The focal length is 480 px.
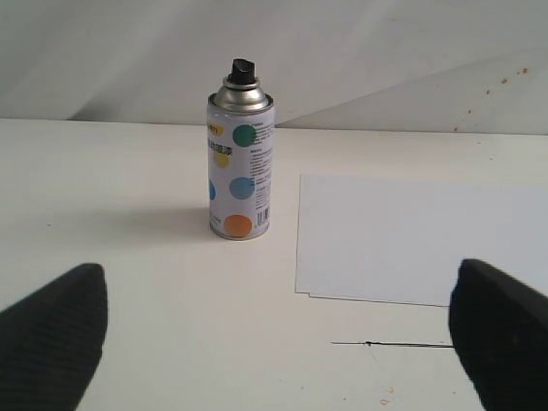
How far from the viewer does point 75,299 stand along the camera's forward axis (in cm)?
9.2

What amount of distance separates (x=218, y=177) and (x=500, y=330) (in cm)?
35.9

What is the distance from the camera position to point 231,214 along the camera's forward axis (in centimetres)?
44.7

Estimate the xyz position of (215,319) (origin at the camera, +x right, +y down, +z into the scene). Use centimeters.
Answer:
(-4.6, 8.8, 37.7)

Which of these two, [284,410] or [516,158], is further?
[516,158]

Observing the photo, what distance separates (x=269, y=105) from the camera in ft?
1.351

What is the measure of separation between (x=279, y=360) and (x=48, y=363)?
0.912 ft

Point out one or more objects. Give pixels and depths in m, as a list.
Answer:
- paper (434, 236): 0.480 m
- spray can (241, 160): 0.419 m

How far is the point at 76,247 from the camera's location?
44.5cm

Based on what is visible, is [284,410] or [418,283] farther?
[418,283]

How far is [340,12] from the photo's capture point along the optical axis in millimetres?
604

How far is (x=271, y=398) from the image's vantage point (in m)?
0.319

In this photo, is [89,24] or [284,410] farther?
[89,24]

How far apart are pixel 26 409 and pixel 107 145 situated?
588 mm

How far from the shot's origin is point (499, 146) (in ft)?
2.212

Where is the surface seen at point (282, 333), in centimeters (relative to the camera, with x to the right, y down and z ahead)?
(0.6, 9.7, 36.6)

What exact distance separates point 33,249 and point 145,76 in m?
0.304

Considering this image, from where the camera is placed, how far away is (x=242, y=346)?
355 mm
